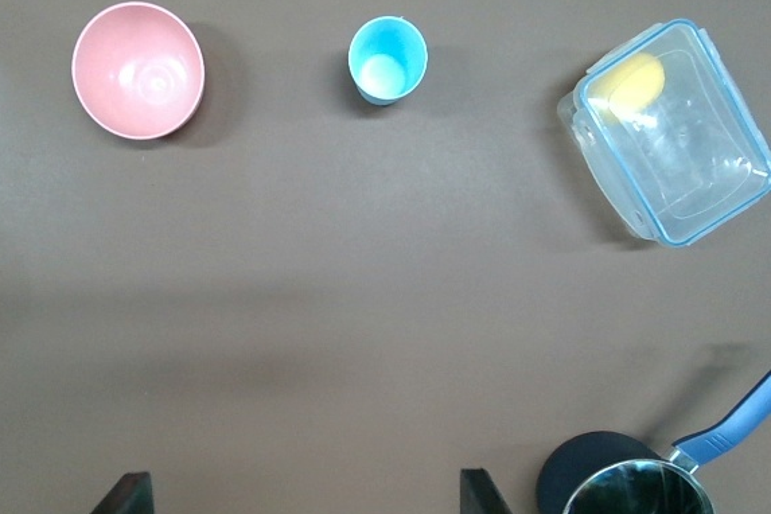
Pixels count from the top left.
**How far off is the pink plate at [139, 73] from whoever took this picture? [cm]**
56.2

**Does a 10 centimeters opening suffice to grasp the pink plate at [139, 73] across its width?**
No.

